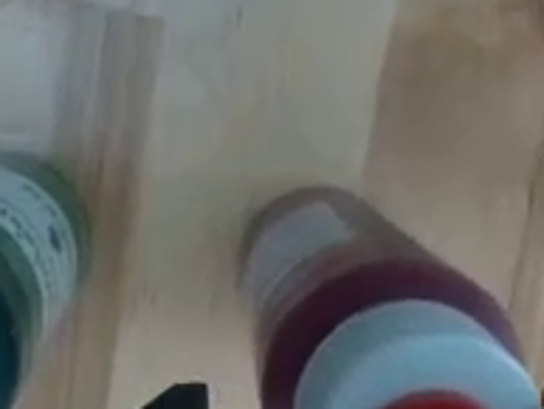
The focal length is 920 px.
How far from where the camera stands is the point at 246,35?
7.24 inches

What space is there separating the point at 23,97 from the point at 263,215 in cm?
5.2

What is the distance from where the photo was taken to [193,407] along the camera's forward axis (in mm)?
97

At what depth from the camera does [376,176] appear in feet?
0.622

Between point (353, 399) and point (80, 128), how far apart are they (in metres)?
0.106

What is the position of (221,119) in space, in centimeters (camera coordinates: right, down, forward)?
(-1.0, -1.6, 18.6)

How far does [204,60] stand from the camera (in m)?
0.184

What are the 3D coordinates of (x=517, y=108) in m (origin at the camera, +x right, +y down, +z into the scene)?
(0.050, -0.020, 0.190)

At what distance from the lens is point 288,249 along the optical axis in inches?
5.95

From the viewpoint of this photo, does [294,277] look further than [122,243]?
No

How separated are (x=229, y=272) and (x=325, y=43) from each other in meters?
0.050

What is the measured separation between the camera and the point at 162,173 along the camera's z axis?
7.32 inches

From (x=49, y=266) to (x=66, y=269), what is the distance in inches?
0.56

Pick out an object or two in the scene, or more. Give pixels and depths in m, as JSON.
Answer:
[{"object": "red-capped bottle", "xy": [393, 385], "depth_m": 0.094}]

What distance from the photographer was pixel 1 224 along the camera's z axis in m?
0.130

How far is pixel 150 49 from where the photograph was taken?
0.183 metres
